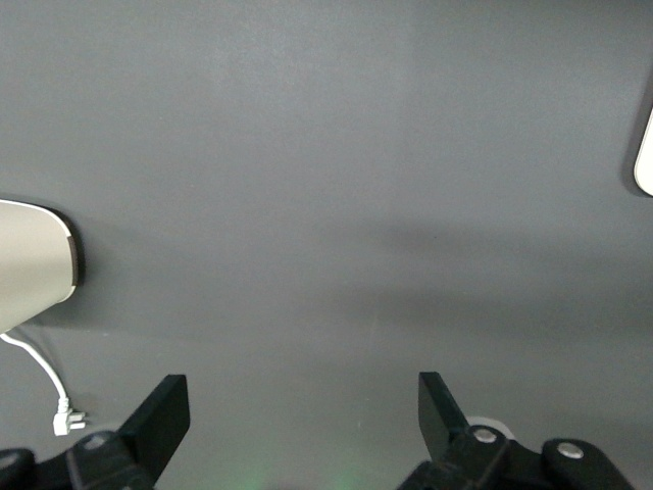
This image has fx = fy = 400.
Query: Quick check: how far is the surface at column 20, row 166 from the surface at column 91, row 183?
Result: 9.3 centimeters.
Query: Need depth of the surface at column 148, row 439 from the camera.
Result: 11.9 centimeters.
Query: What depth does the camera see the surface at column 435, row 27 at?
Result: 41.8 centimeters.
